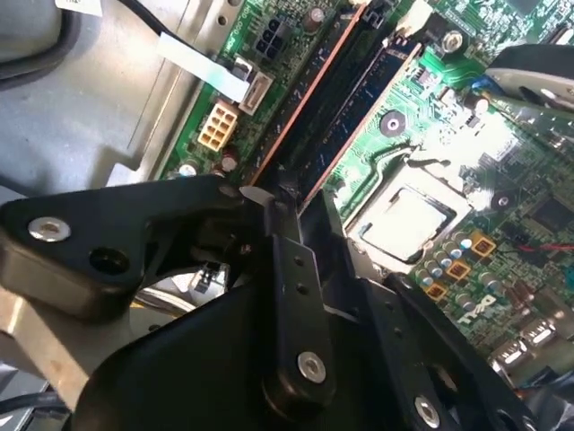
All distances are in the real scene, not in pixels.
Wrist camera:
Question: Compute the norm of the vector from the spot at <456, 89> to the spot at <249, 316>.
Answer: My estimate is 13.8 cm.

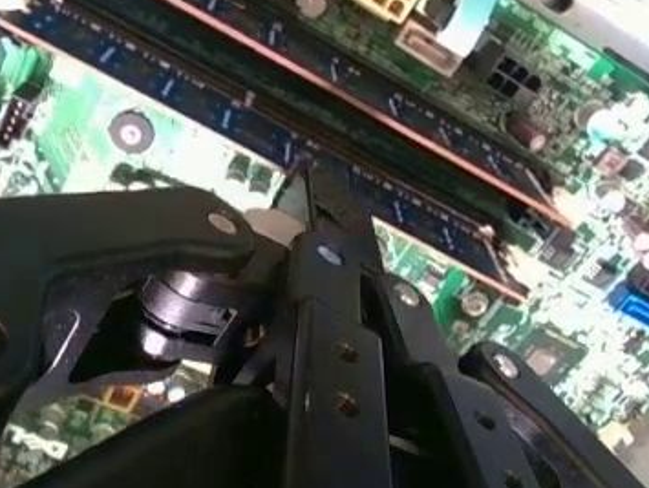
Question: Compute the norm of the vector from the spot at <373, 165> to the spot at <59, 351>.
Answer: My estimate is 11.7 cm.

